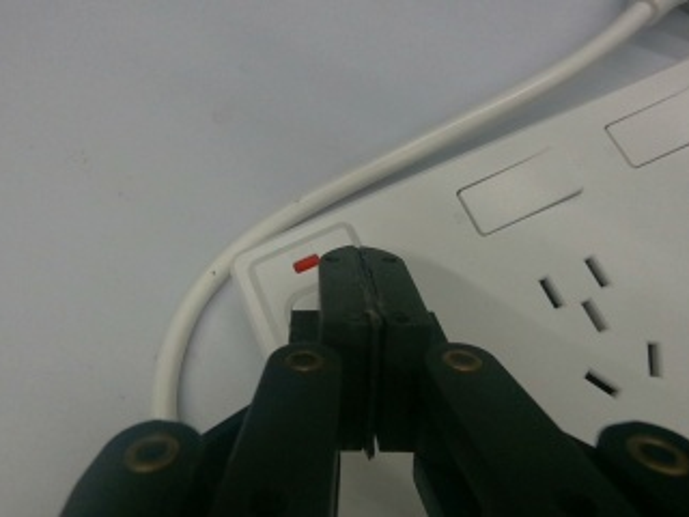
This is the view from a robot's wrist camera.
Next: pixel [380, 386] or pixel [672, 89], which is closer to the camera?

Pixel [380, 386].

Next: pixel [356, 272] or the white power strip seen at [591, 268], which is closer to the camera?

Pixel [356, 272].

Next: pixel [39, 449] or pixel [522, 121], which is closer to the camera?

Pixel [39, 449].

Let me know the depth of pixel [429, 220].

0.123m.

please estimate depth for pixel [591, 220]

0.122m.

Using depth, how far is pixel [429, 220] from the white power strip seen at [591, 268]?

0.041m.

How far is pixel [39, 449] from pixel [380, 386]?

0.118m.

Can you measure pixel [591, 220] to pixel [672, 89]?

0.046m.

